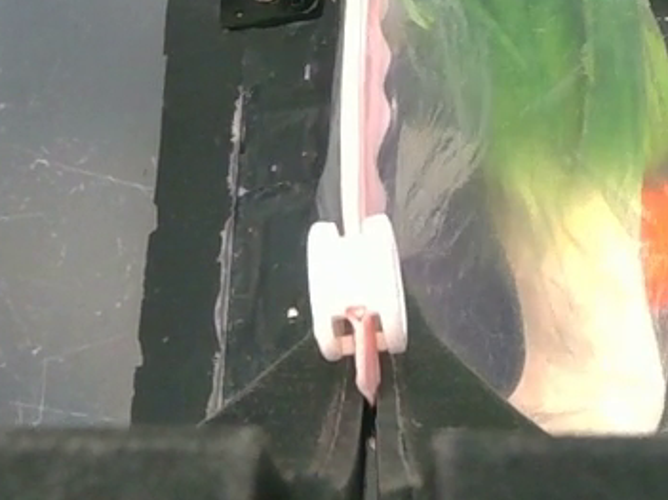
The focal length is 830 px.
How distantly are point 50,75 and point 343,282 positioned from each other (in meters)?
0.53

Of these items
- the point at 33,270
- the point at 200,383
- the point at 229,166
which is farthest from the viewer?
the point at 33,270

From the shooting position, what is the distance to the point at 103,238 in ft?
1.71

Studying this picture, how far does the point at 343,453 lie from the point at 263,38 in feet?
1.56

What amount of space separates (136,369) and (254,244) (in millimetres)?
98

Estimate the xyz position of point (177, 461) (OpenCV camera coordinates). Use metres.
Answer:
(-0.006, 0.008, 0.034)

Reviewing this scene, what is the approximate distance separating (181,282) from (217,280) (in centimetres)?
2.4

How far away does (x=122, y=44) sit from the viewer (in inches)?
22.23

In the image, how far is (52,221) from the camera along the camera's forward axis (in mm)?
541

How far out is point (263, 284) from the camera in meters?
0.47

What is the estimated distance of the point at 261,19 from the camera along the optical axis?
521 mm

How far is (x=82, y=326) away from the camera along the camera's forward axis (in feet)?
1.67

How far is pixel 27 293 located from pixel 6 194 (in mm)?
76

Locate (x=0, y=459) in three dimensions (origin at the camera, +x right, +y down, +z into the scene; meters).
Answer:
(-0.013, 0.008, 0.035)

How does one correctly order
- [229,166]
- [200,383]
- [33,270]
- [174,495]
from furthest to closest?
[33,270] → [229,166] → [200,383] → [174,495]

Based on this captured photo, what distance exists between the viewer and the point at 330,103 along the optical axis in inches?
19.45

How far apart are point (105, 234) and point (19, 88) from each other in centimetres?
14.8

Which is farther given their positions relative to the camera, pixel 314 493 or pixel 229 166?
pixel 229 166

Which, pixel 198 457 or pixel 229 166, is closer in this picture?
pixel 198 457

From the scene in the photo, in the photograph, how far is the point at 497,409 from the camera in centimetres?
8.7

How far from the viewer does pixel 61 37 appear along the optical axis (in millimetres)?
587

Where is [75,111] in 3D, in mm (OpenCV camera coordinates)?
(-174, -95, 563)

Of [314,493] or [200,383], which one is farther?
[200,383]
